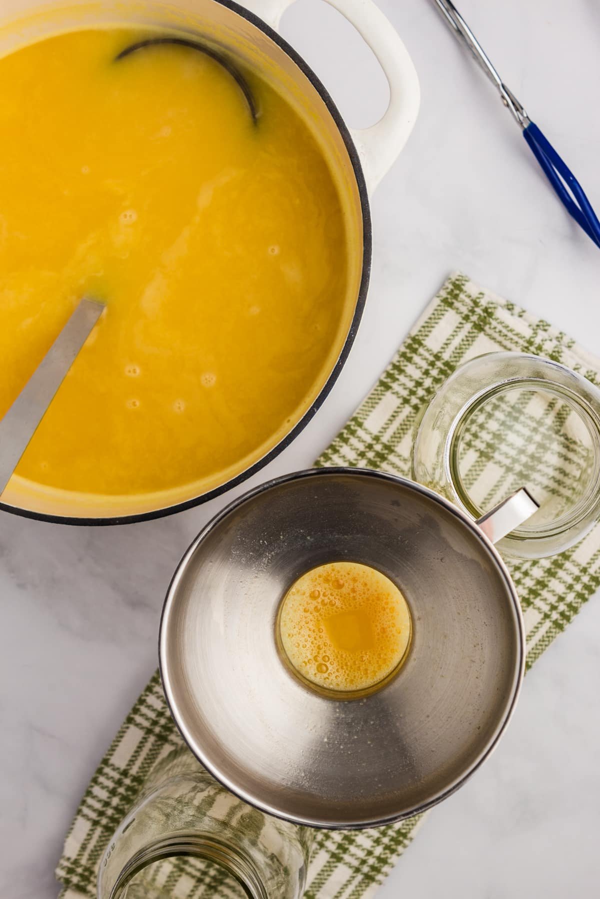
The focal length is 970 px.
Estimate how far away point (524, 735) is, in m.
0.479
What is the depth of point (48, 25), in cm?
44.9
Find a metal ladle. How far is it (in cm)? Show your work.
Location: (201, 49)
Edge pixels: (138, 40), (253, 94)
Size in pixels = √((253 - 138)² + (94 - 40)²) = 127 px
Physical size ≈ 5.8 cm
Distance = focal length × physical size / size in pixels = 970 × 5.8 / 127 = 44.3 cm
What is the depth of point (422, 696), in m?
0.416
